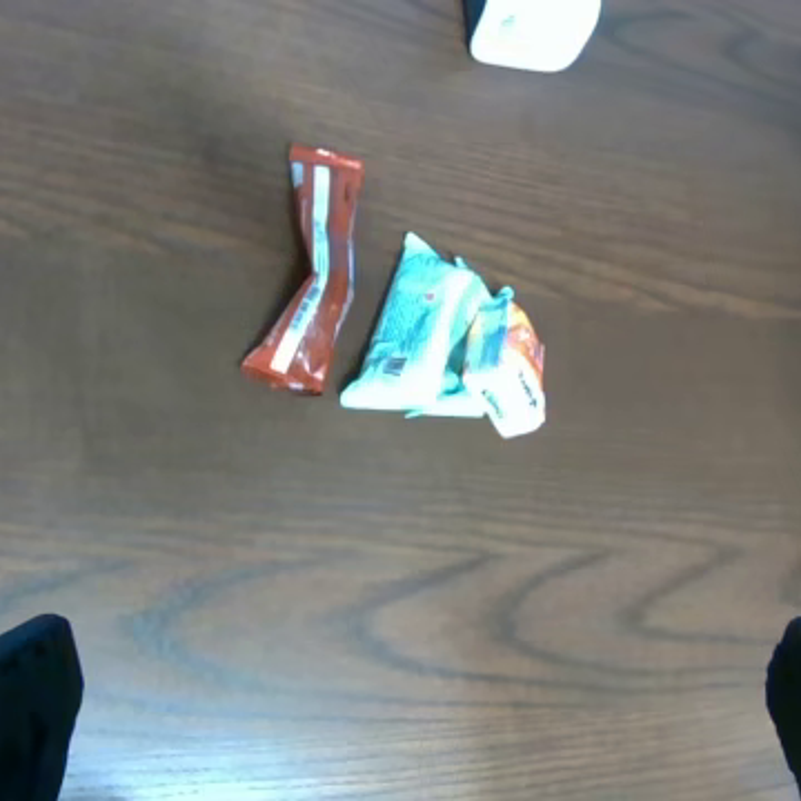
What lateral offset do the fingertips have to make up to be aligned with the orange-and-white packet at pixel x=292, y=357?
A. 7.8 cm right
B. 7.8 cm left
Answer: B.
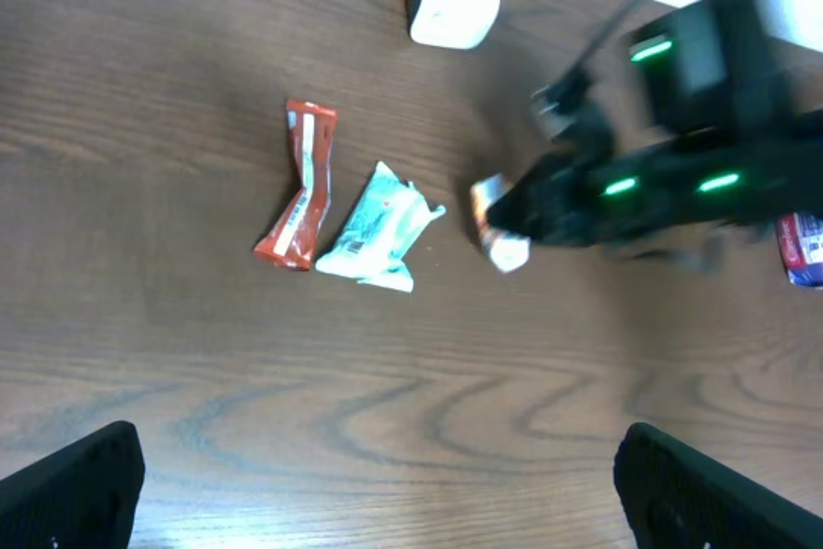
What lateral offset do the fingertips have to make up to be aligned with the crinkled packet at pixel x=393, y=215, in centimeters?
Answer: 1.3 cm right
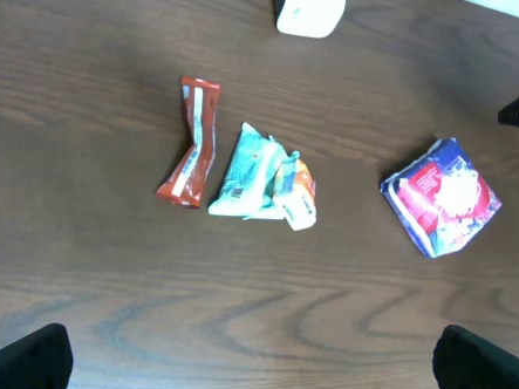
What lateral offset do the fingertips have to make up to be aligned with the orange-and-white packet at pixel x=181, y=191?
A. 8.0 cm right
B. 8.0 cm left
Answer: B.
